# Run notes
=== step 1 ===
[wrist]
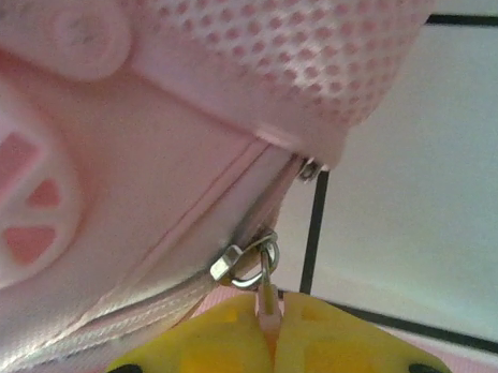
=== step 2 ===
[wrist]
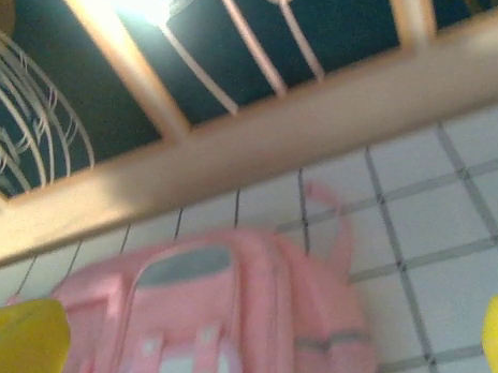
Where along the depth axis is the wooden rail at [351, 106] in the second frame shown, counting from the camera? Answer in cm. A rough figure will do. In camera coordinates, the wooden rail at [351, 106] in the second frame shown has a depth of 58 centimeters.
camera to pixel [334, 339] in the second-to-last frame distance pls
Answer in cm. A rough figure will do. Pixel [334, 339] in the second-to-last frame is at a depth of 7 centimeters.
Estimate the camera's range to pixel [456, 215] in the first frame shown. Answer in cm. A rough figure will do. Pixel [456, 215] in the first frame shown has a depth from the camera of 13 centimeters.
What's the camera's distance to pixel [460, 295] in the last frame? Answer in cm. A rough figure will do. The photo places pixel [460, 295] in the last frame at a depth of 40 centimeters.
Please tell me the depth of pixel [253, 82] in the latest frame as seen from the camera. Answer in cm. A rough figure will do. Measured from the camera, pixel [253, 82] in the latest frame is 56 centimeters away.
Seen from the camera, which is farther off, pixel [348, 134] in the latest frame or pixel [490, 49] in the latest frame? In terms of distance to the camera, between pixel [348, 134] in the latest frame and pixel [490, 49] in the latest frame the larger belongs to pixel [348, 134] in the latest frame.
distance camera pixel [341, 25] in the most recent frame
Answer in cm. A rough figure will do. Looking through the camera, pixel [341, 25] in the most recent frame is about 50 centimeters away.
